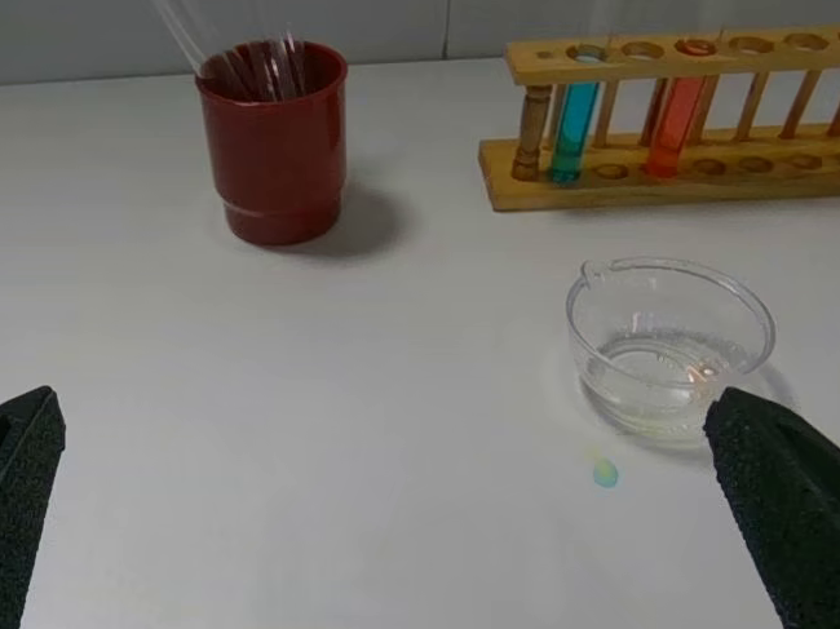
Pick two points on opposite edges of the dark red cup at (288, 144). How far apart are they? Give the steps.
True span ≈ 7.3 cm
Opposite edges: (211, 158), (342, 135)
Span in the image = √((342 - 211)² + (158 - 135)²) = 133 px
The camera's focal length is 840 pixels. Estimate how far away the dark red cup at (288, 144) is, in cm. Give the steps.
Distance from the camera = focal length · true span / span in the image = 840 · 7.3 / 133 = 46.1 cm
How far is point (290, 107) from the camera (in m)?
0.422
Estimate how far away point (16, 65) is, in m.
0.655
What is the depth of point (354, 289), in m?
0.455
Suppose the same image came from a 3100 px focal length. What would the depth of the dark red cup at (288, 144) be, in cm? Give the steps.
Distance from the camera = focal length · true span / span in the image = 3100 · 7.3 / 133 = 170.2 cm
